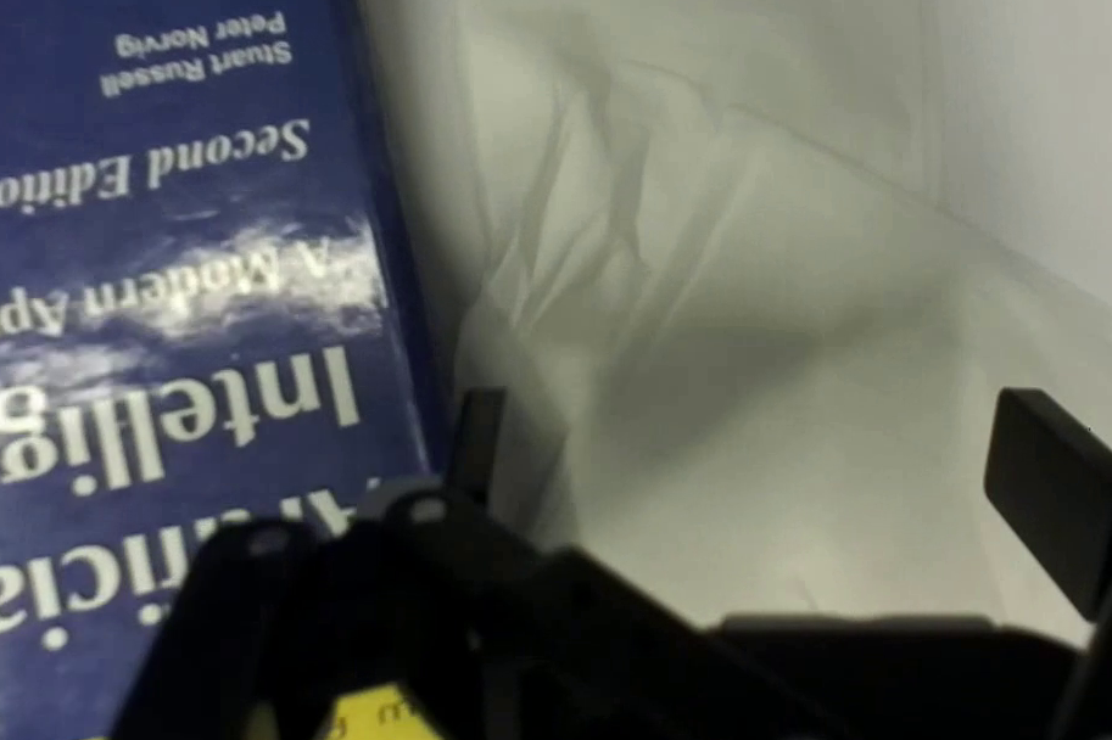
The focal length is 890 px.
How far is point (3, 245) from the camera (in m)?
0.17
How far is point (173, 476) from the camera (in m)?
0.17
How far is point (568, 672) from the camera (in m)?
0.08
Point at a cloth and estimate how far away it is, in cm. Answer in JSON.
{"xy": [789, 280], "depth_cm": 22.9}
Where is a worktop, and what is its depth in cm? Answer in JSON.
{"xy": [1069, 87], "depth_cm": 24.2}
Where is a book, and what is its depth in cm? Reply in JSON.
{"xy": [61, 123], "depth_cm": 16.7}
